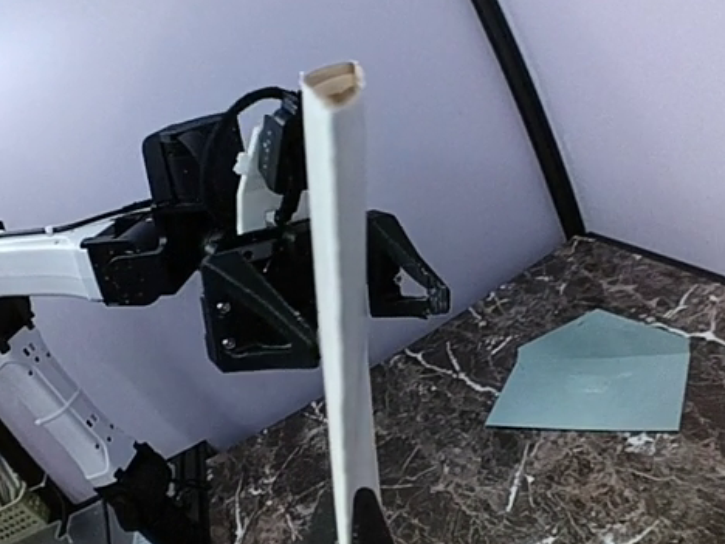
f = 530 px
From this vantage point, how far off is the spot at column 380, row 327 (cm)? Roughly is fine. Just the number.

82

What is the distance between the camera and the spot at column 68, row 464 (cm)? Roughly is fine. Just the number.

75

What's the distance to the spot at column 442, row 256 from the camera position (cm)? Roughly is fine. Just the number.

84

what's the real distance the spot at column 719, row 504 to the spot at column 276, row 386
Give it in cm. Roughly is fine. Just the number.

63

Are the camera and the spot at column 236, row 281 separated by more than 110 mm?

Yes

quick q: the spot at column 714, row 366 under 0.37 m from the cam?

No

